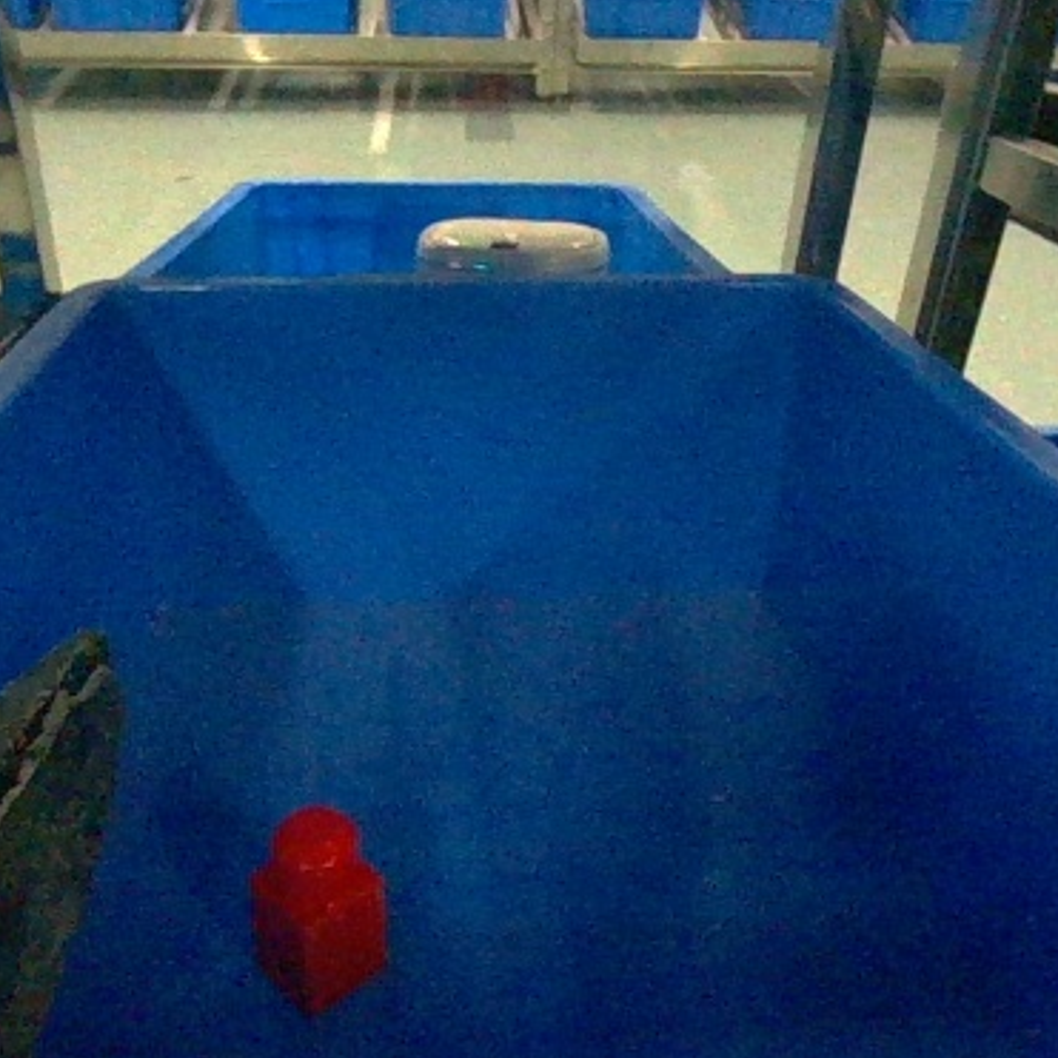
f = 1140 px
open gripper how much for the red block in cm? 4.5 cm, roughly.
